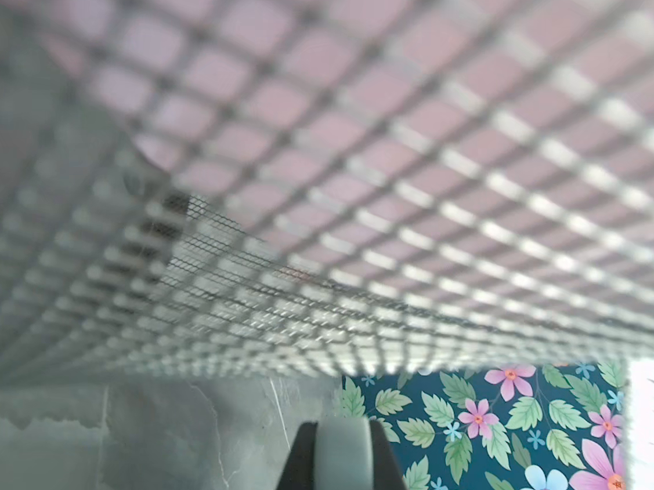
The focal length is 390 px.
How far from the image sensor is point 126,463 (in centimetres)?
17.1

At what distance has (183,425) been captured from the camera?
21.5 cm

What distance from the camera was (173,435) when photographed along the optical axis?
205mm

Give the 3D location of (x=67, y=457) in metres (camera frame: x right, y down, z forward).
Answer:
(-0.089, 0.068, 0.142)

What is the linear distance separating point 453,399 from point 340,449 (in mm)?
774

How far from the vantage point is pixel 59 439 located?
140mm

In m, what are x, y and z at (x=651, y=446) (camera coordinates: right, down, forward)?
(0.145, 0.083, 0.171)

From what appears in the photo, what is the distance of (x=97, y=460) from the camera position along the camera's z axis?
0.155 m

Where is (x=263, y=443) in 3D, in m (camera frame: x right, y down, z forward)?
(-0.050, 0.148, 0.324)

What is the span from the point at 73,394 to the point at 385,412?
717 mm

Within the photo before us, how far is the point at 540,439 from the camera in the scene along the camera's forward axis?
0.709 metres

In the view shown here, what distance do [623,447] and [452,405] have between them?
639mm

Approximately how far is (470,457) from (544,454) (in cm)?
12.8

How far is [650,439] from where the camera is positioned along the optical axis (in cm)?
17.1

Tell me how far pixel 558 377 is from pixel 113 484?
0.804 meters

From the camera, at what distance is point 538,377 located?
2.470 feet

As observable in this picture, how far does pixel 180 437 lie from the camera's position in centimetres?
21.1

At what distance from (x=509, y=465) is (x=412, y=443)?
0.172m
